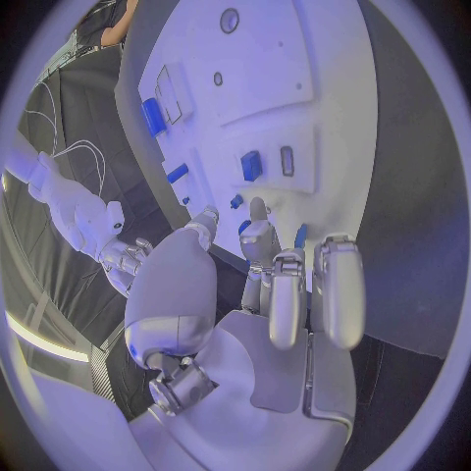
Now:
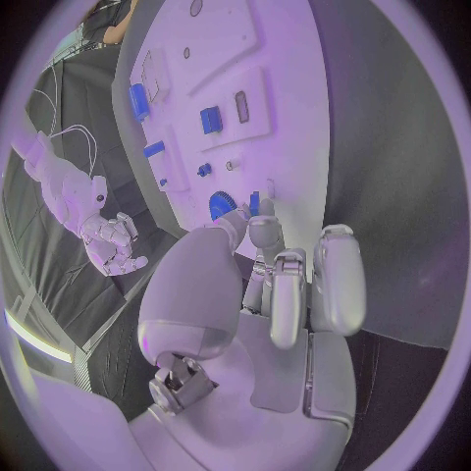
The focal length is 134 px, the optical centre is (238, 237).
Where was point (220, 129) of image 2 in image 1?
[259, 173]
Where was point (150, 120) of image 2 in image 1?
[168, 137]
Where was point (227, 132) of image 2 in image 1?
[266, 178]
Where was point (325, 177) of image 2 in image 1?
[355, 234]
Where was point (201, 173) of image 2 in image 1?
[234, 206]
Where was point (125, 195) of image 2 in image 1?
[136, 198]
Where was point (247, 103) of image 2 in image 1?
[294, 159]
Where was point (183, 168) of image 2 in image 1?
[210, 193]
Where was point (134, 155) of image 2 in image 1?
[148, 164]
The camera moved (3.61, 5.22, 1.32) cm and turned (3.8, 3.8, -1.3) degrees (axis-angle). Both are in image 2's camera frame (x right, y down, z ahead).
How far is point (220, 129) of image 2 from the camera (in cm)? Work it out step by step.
In image 1: (259, 173)
Lens distortion: too large to triangulate
Estimated depth ≈ 13.1 cm
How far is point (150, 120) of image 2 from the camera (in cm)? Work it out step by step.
In image 1: (168, 137)
Lens distortion: too large to triangulate
Estimated depth ≈ 21.6 cm
